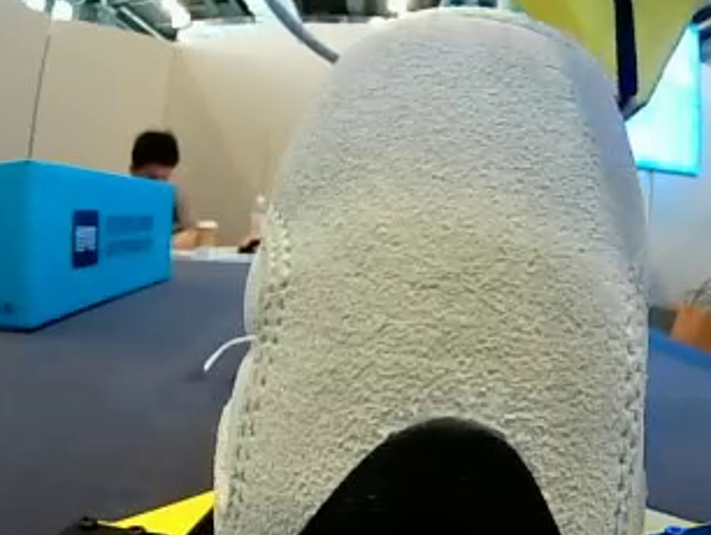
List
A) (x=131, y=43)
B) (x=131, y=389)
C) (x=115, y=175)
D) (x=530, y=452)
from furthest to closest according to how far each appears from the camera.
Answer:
(x=131, y=43) > (x=115, y=175) > (x=131, y=389) > (x=530, y=452)

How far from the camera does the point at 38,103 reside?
77.67 inches

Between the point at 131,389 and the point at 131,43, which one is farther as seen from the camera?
the point at 131,43

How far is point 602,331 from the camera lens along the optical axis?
0.228 ft

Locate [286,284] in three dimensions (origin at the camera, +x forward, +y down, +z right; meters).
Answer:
(0.080, 0.003, -0.011)

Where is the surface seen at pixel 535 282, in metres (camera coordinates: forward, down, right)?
(0.071, 0.002, 0.027)

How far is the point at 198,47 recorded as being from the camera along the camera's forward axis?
2520 mm

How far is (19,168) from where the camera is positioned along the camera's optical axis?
33.1 cm

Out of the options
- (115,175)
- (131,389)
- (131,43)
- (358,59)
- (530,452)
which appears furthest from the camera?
(131,43)

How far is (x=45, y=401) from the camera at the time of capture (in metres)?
0.219

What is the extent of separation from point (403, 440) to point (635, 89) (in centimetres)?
8.1

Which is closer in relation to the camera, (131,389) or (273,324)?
(273,324)

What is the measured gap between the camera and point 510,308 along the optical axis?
7.1cm

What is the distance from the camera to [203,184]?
2.545 meters

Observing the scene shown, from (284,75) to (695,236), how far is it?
7.278 ft

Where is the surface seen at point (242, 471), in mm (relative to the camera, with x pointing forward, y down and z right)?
(75, 33, -19)

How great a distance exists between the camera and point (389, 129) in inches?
3.16

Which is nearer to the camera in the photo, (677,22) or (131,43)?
(677,22)

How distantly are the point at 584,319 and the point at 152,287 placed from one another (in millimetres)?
614

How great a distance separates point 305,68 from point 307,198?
2.542 m

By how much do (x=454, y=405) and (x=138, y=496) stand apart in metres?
0.139

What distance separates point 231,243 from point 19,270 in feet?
7.257

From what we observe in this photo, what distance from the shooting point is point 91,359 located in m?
0.300
